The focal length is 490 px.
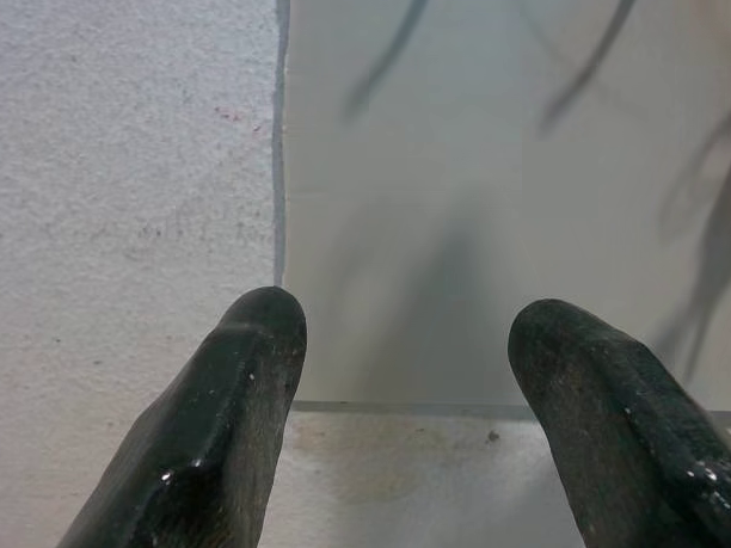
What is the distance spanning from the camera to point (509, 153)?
0.169 metres

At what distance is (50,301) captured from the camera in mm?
184

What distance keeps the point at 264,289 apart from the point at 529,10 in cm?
12.6

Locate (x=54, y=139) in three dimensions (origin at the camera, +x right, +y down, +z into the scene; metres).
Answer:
(-0.103, -0.045, 0.163)

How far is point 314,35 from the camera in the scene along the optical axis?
0.153 metres

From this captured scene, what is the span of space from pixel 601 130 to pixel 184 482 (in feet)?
0.557

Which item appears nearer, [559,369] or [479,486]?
[559,369]

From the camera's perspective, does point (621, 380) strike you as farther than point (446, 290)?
No

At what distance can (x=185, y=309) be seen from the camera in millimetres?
188

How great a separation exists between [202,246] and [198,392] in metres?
0.123

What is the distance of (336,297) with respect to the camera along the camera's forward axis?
0.609 feet

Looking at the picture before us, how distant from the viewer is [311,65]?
15.6 centimetres

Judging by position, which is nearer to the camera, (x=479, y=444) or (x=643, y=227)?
(x=643, y=227)

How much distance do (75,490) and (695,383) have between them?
10.98 inches

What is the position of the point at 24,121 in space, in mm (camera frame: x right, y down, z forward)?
(-111, -50, 160)

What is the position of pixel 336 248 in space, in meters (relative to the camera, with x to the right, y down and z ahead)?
(-0.011, -0.009, 0.178)

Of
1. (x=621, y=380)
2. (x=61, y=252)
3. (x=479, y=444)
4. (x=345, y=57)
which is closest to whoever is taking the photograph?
(x=621, y=380)

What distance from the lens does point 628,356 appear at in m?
0.071

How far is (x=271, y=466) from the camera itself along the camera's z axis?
83 mm

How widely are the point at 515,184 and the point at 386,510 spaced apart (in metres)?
0.163

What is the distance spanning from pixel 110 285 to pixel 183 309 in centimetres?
2.7

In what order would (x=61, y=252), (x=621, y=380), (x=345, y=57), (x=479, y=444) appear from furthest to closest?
(x=479, y=444)
(x=61, y=252)
(x=345, y=57)
(x=621, y=380)

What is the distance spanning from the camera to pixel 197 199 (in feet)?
0.565
